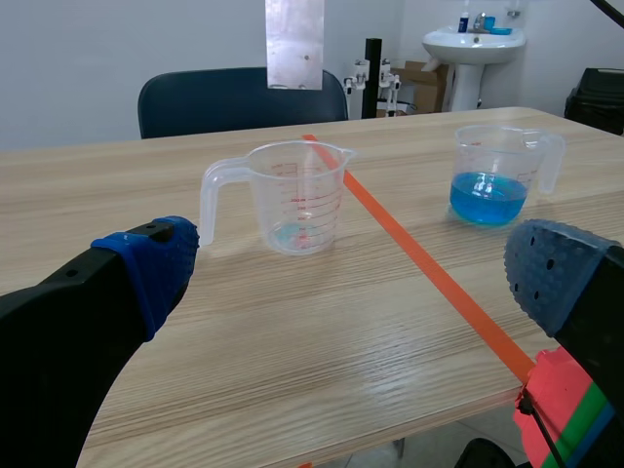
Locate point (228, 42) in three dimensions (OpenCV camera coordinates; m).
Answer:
(-0.277, -0.635, 1.217)

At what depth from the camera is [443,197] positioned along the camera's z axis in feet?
1.577

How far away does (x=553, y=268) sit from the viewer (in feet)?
0.291

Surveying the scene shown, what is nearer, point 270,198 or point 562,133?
point 270,198

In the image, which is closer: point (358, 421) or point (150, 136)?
point (358, 421)

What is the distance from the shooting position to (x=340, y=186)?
0.353m

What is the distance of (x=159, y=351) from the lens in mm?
269

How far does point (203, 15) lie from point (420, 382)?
1257 mm

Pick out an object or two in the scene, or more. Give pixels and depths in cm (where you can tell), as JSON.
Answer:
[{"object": "plate", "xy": [295, 44]}, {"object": "blue chair", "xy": [240, 97], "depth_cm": 74.3}]

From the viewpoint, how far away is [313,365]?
0.856 ft

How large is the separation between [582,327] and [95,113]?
1370 mm

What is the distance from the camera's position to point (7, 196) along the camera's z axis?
0.472 meters

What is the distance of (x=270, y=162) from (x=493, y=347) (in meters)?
0.245

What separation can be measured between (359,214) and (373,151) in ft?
0.716

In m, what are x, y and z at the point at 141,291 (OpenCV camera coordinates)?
(-0.040, 0.012, 0.088)

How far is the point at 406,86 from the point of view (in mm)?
1772

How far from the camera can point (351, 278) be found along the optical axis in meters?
0.342

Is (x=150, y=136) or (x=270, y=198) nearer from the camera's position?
(x=270, y=198)
